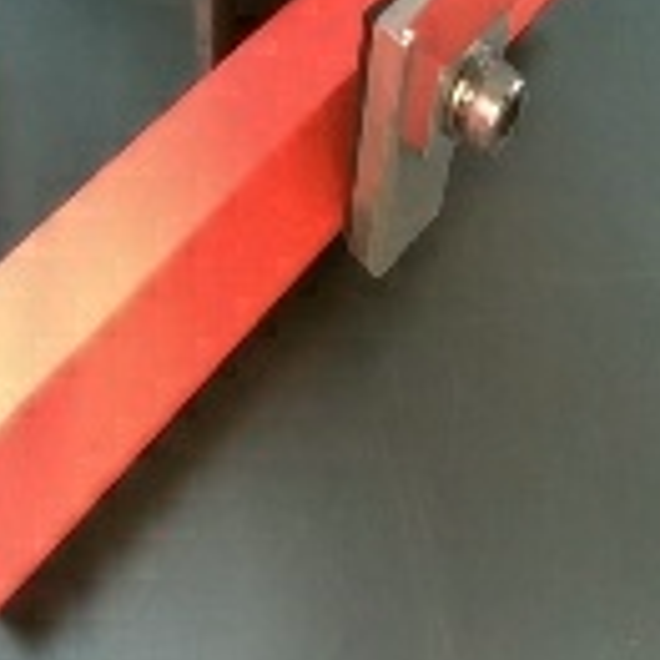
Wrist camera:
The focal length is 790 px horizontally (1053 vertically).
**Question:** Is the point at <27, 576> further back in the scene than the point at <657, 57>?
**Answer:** nope

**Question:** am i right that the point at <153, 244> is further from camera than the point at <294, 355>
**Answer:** nope

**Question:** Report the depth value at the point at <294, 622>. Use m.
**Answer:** Depth: 0.126 meters.

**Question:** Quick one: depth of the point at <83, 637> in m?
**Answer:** The point at <83, 637> sits about 0.122 meters away.

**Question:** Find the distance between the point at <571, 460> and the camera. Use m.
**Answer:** Close to 0.141 meters.

